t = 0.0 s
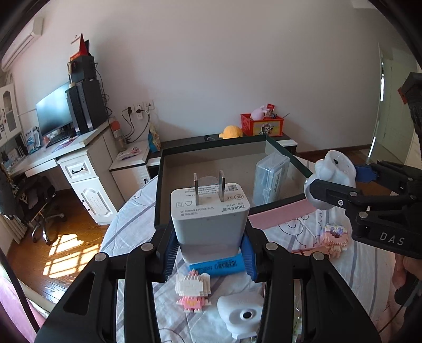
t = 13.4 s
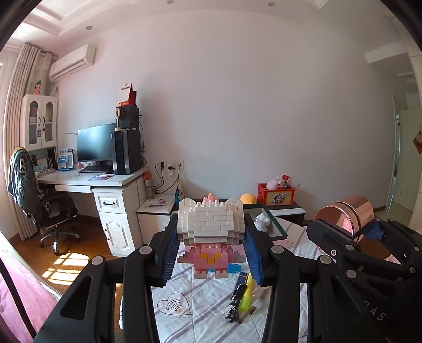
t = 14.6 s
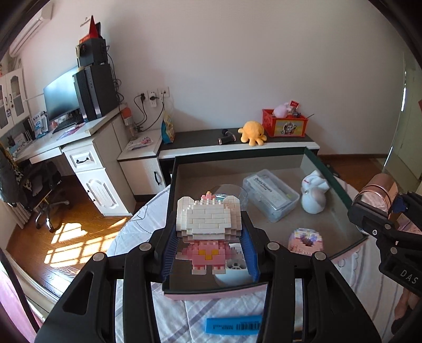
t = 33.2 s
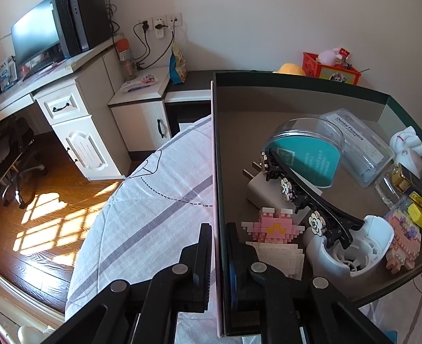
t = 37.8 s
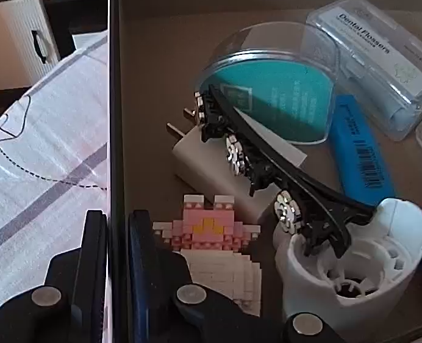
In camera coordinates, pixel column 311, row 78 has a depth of 0.157 m.
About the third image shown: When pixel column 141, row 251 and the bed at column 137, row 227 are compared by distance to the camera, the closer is pixel column 141, row 251.
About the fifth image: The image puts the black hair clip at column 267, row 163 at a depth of 0.141 m.
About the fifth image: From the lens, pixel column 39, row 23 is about 0.859 m away.
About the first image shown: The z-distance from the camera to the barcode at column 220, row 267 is 0.189 m.
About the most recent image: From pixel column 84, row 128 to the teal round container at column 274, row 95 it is 0.102 m.
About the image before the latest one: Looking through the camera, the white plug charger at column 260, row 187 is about 0.142 m away.
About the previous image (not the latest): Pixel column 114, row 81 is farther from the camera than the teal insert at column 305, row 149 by 0.776 m.
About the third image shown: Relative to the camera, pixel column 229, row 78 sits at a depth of 1.071 m.
